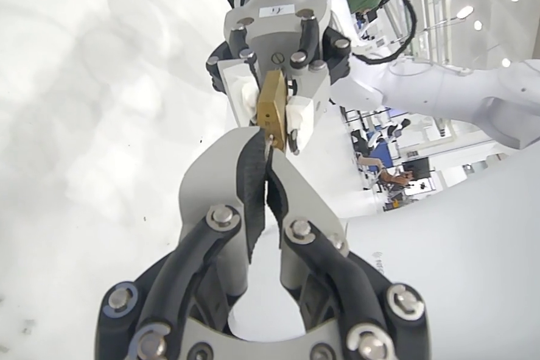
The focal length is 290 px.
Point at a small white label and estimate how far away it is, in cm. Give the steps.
Location: (280, 10)
Edges: (258, 13), (294, 8)
Size in the image = sqrt((294 - 258)^2 + (13 - 8)^2) = 36 px
Real size: about 2.4 cm
Distance from the camera = focal length * real size / size in the image = 290 * 2.4 / 36 = 19.3 cm
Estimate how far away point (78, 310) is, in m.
0.20
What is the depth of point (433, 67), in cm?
49.1
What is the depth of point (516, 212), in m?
0.32
